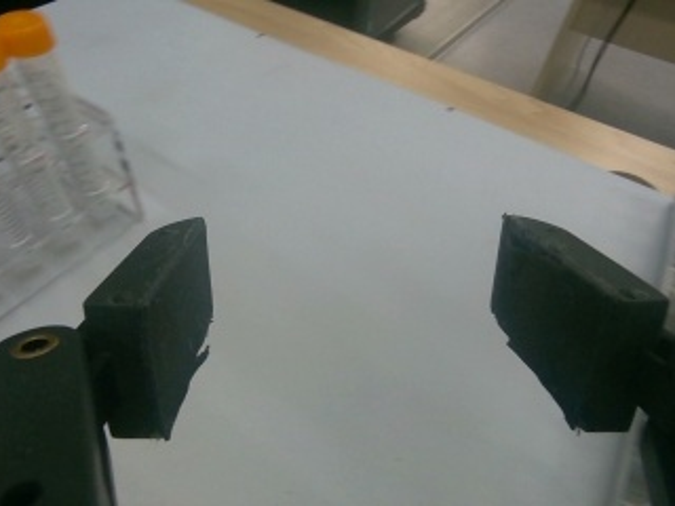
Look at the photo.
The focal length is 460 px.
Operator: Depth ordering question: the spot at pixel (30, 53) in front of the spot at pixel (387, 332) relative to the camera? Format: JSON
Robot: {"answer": true}
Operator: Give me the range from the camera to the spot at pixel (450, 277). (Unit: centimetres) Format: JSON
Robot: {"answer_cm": 27.0}
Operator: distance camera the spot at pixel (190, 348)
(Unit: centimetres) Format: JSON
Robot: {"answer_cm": 8.5}
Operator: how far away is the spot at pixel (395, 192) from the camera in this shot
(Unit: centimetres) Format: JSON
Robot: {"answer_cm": 31.2}
